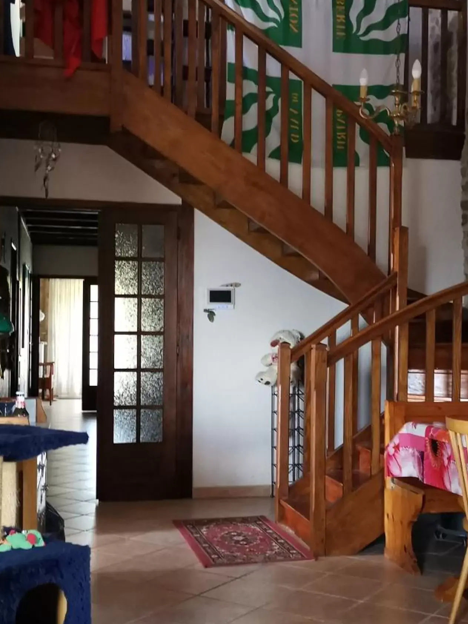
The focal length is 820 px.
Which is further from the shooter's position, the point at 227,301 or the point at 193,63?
the point at 227,301

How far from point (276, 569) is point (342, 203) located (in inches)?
116

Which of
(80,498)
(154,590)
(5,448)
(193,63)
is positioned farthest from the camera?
(80,498)

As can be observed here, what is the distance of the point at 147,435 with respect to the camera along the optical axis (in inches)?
239

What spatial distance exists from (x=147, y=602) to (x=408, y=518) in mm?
1364

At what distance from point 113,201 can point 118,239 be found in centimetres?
27

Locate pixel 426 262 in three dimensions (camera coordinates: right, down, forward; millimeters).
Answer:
(1484, -383, 6252)

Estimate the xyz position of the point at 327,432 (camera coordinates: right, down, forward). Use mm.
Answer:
(659, 846, 5708)

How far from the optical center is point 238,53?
4.97m

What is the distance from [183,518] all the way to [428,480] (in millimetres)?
2097

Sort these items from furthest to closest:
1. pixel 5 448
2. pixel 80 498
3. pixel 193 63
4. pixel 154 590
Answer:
pixel 80 498 → pixel 193 63 → pixel 154 590 → pixel 5 448

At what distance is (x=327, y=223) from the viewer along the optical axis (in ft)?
16.6

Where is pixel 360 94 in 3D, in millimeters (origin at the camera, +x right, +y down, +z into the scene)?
(865, -1485, 5597)

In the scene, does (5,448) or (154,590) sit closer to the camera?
(5,448)

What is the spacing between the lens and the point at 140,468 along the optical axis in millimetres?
6000

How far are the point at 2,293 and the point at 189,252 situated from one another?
1951mm

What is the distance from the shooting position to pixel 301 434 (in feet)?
20.1

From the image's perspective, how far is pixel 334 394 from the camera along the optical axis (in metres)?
4.88

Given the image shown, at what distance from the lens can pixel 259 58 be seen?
496cm

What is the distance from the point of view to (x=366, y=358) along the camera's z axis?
610cm

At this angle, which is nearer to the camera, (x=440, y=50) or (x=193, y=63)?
(x=193, y=63)

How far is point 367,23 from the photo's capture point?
6184mm

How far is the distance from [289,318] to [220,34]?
217cm
